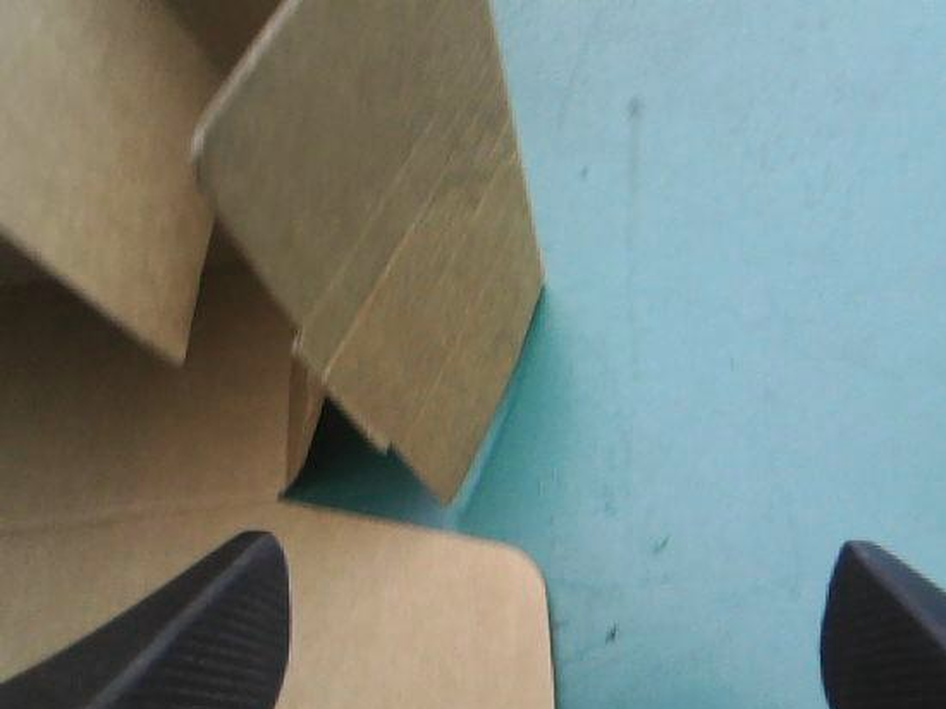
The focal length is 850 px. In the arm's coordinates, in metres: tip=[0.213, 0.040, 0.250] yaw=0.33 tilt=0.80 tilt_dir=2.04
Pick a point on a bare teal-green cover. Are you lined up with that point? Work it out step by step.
Bare teal-green cover: at (810, 310)
Spot straight below the gripper: (621, 693)
Offset right in the picture ≈ 0.074 m
Offset up in the picture ≈ 0.136 m
Picture right, in the arm's axes = (cos(yaw), sin(yaw)) = (cos(0.33), sin(0.33)) = (0.946, 0.324)
Picture up, in the arm's axes = (-sin(yaw), cos(yaw)) = (-0.324, 0.946)
Move = offset right × picture right + offset up × picture up = 0.074 × (0.946, 0.324) + 0.136 × (-0.324, 0.946) = (0.026, 0.153) m
Target = tip + move = (0.213, 0.040) + (0.026, 0.153) = (0.239, 0.193) m
Distance to move = √(0.026² + 0.153²) = 0.155 m
Lined up (within 0.02 m)? 0.155 ≥ 0.02, so no
